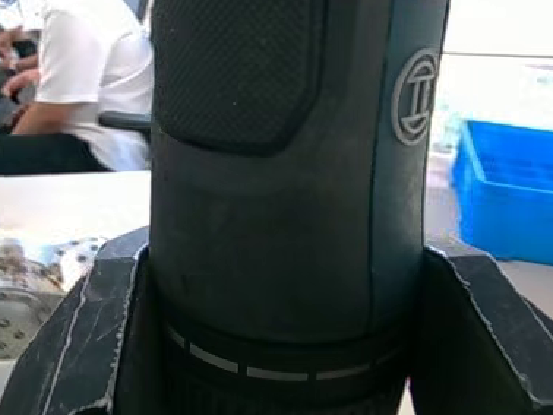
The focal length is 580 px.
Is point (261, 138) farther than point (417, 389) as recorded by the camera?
No

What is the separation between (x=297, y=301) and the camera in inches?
2.73

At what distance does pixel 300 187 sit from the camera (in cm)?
6.4

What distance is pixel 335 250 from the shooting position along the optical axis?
0.067 metres

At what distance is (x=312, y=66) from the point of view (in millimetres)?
59

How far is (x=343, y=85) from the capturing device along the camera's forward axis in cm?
6.0

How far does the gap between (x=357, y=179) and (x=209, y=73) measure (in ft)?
0.066

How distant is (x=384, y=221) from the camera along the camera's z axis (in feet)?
0.224

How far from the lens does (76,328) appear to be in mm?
64

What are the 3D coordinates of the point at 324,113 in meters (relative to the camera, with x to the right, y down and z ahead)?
(0.005, -0.010, 0.061)

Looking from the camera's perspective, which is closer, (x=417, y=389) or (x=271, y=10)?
(x=271, y=10)

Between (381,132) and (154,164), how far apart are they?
0.094ft

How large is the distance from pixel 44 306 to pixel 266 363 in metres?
0.255

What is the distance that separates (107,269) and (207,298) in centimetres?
1.4

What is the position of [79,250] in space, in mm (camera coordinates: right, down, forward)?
(-112, 25, 322)

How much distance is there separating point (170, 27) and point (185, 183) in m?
0.018

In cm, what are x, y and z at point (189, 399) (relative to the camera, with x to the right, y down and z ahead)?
(-1.2, 2.7, 8.2)

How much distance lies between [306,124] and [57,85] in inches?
56.23

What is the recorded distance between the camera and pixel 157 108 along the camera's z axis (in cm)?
6.9

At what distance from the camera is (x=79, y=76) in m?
1.358
